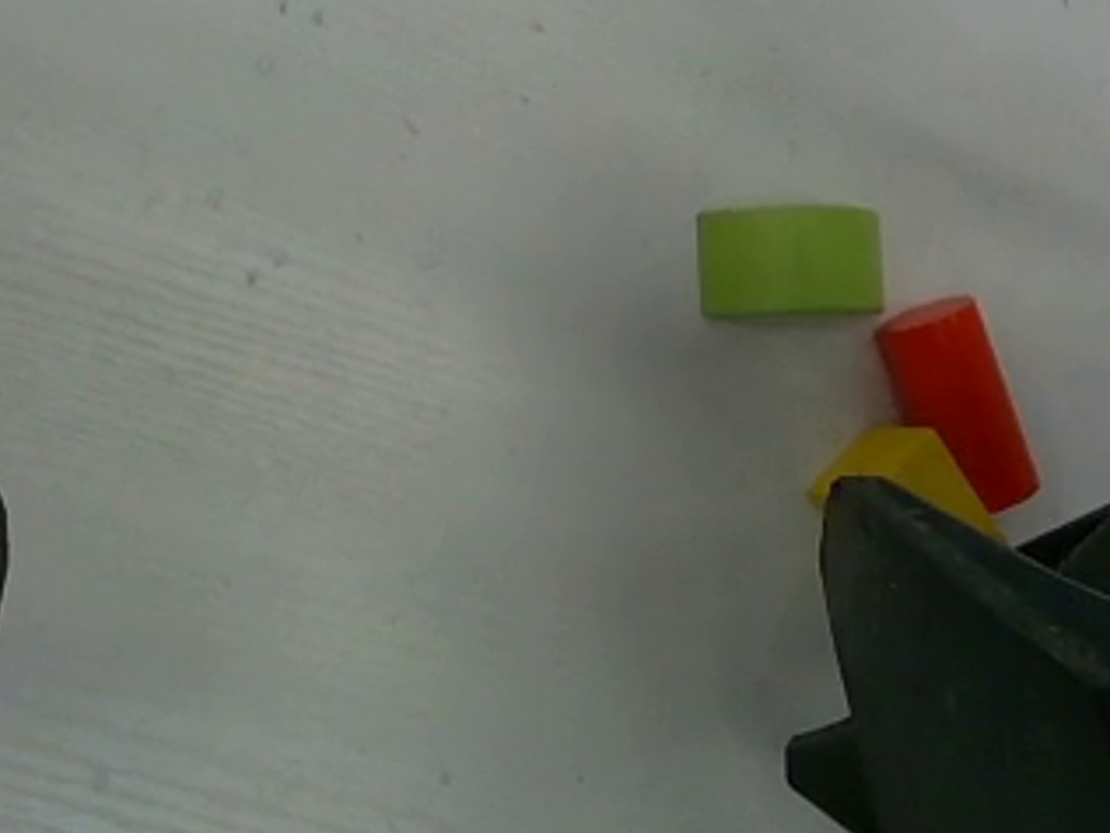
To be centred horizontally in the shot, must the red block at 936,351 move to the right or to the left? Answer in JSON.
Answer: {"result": "left"}
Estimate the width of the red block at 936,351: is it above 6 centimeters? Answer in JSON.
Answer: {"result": false}
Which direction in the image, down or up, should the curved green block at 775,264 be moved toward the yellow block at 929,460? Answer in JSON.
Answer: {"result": "down"}
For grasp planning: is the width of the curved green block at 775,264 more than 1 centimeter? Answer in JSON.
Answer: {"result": true}
